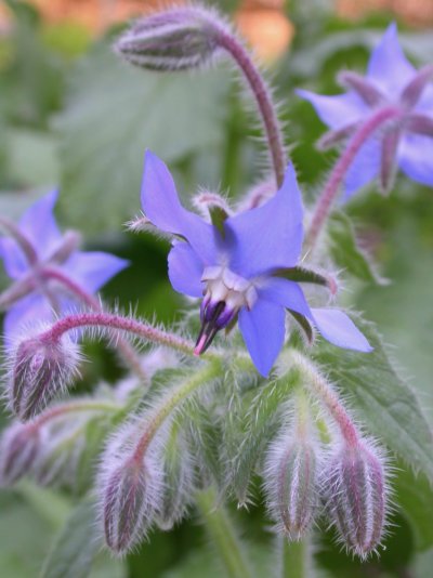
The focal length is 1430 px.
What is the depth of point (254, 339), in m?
0.134
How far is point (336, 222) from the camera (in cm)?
17.6
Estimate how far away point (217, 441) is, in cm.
14.7
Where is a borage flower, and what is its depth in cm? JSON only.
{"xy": [241, 266], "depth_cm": 13.4}
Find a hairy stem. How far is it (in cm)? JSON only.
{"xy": [259, 97], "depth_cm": 16.4}
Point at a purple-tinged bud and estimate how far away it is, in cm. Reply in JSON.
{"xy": [129, 489], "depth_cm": 13.8}
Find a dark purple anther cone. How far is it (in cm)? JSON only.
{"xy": [212, 323], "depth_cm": 13.6}
